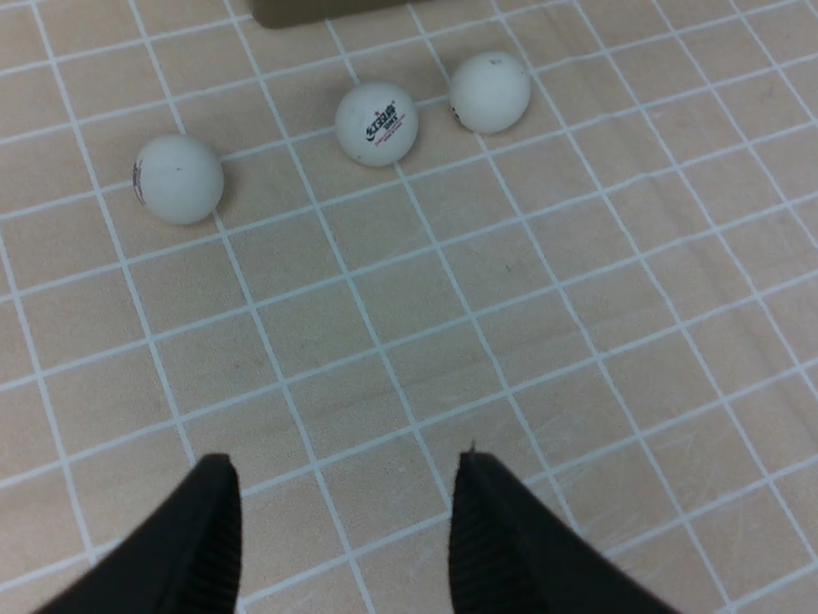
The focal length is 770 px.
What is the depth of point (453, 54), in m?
0.421
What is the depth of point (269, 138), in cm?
38.7
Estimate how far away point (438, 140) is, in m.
0.399
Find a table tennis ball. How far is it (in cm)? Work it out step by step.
Pixel: (176, 169)
Edges: (134, 179), (223, 179)
Apparent size = 223 - 134 = 89 px
Physical size ≈ 3.9 cm
Distance = focal length · physical size / apparent size = 770 · 3.9 / 89 = 33.7 cm
